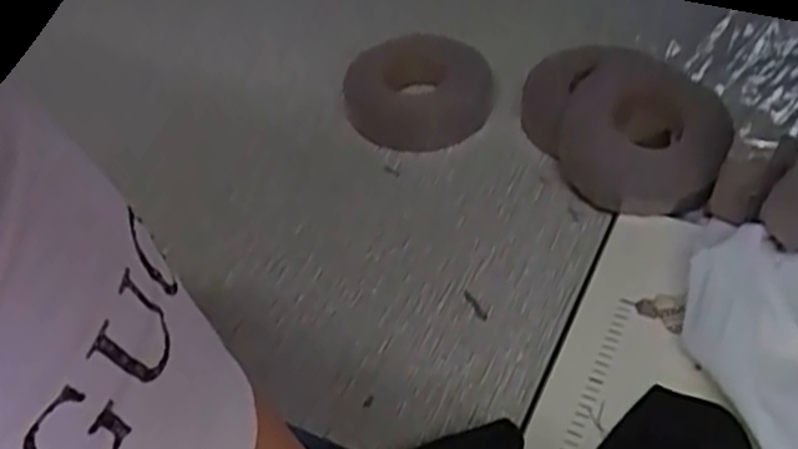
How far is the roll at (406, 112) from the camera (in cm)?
53.7
